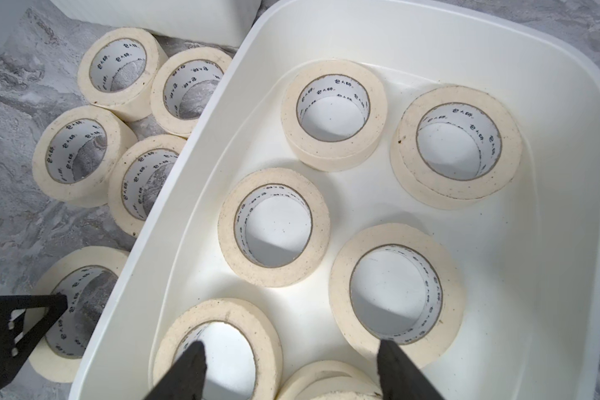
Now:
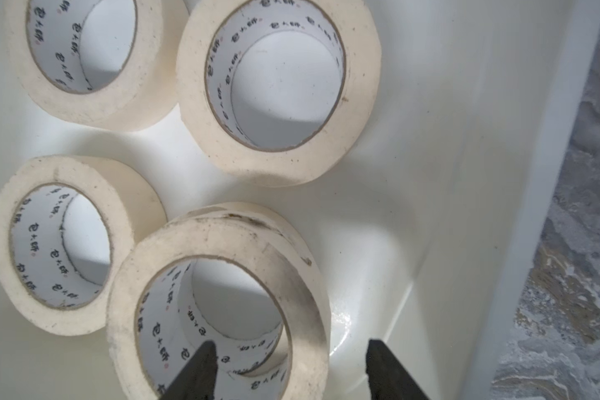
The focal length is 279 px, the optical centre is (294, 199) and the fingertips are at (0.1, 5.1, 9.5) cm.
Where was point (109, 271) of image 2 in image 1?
out of view
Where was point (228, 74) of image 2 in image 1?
[354, 274]
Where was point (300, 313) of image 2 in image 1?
out of view
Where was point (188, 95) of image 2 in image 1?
[337, 289]
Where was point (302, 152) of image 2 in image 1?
[409, 349]
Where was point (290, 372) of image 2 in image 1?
out of view
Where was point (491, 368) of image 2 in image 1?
out of view
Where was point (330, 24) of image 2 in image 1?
[433, 271]
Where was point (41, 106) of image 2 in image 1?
[229, 265]
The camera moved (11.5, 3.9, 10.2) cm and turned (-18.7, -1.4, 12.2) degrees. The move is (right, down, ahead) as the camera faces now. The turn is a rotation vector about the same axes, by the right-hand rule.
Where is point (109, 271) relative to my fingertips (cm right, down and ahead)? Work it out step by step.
Match in image 1: out of view, so can't triangulate
Estimated depth: about 18.2 cm
Right of the camera: about -12.0 cm
Down from the camera: about 4.4 cm
From the fingertips = (right, down, depth) - fingertips = (-12.0, 4.4, 18.2) - (0.1, 5.1, 9.5) = (-12.1, -0.7, 8.7) cm
Between the fingers? no
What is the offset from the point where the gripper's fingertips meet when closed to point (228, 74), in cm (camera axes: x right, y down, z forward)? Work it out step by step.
Match in image 1: (354, 274)
Lens distortion: small
With the camera's turn undone = (354, 274) rotated by (18.7, 1.4, -12.2) degrees = (364, 167)
Shift in x = 364 - 228 = 136 px
Pixels from centre = 364 - 294 = 70 px
Depth = (focal length * move right - pixels from centre * move ahead) / shift = (279 * 11.5 - 70 * 10.2) / 136 = (3208.5 - 714) / 136 = 2494.5 / 136 = 18.3 cm
Right of the camera: about -4.3 cm
Down from the camera: about -7.7 cm
From the fingertips = (right, down, depth) - fingertips = (-4.3, -7.7, 18.3) - (0.1, 5.1, 9.5) = (-4.4, -12.8, 8.8) cm
Between the fingers? no
